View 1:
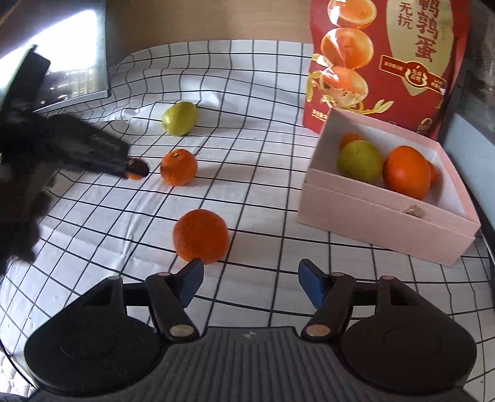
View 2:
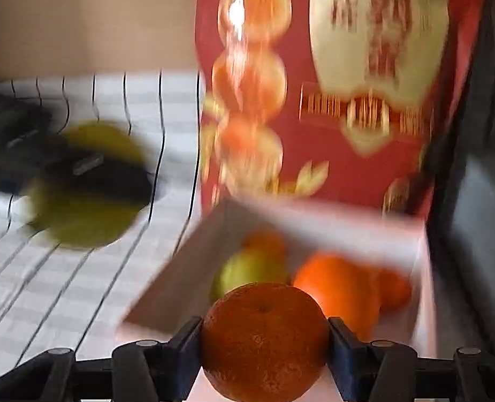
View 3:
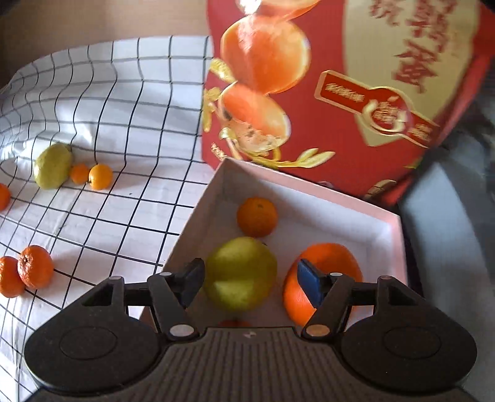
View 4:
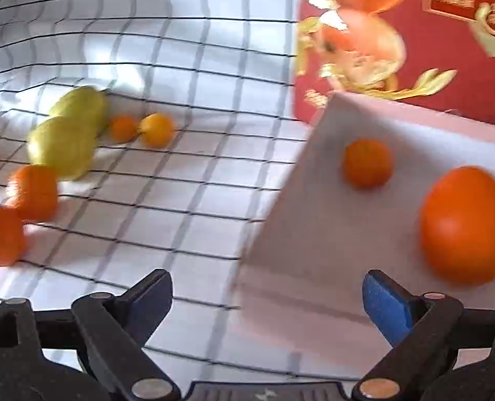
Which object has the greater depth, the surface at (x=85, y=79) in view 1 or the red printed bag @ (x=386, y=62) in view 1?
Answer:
the surface at (x=85, y=79) in view 1
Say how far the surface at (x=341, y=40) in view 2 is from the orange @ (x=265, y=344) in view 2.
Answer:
approx. 28.1cm
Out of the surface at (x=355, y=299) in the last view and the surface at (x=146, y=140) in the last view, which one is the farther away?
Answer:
the surface at (x=146, y=140) in the last view
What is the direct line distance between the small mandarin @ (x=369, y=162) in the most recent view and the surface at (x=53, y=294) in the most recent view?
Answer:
approx. 26.1cm
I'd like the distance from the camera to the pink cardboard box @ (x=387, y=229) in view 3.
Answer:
approx. 22.2cm
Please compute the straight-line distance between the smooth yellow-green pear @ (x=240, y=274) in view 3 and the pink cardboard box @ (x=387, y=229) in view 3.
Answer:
approx. 17.1cm
